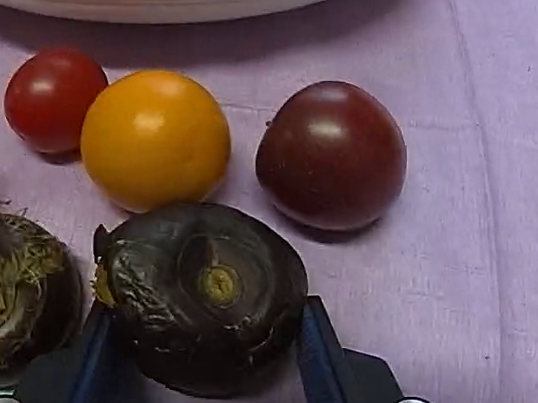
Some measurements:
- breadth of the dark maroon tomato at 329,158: 37 millimeters
